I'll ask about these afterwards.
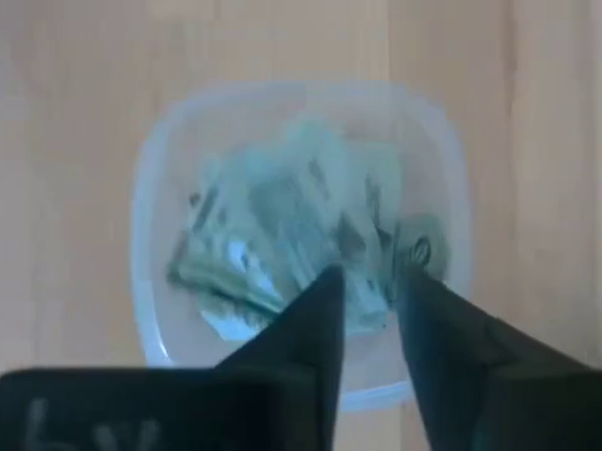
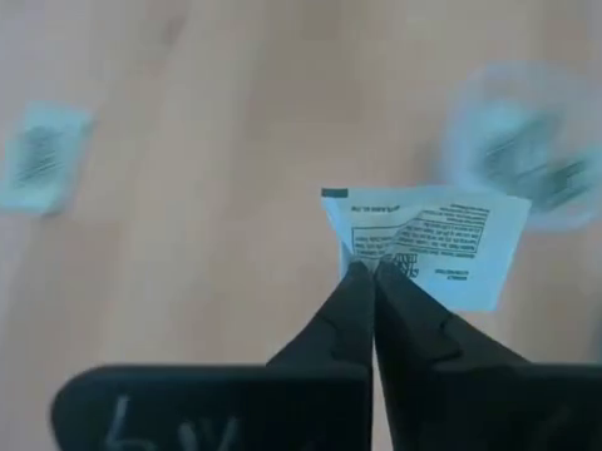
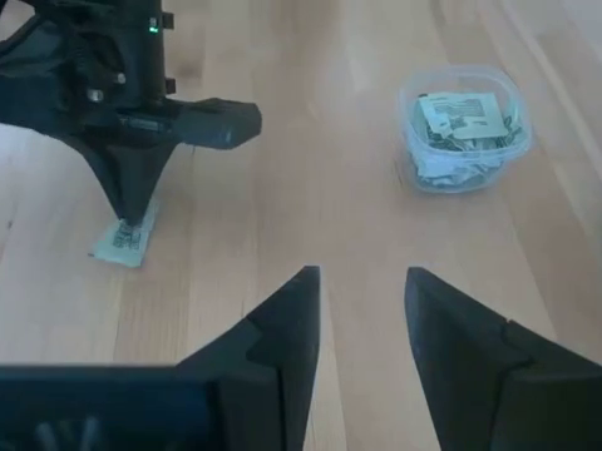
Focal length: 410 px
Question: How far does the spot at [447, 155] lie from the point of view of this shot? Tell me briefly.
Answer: 10.7 inches, roughly.

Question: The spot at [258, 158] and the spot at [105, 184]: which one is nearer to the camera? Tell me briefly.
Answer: That would be the spot at [105, 184].

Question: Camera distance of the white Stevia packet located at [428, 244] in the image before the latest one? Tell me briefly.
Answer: 4.3 inches from the camera.

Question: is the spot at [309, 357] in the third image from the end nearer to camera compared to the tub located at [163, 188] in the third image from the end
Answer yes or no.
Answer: yes

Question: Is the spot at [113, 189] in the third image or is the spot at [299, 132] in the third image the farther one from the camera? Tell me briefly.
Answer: The more distant is the spot at [299, 132] in the third image.

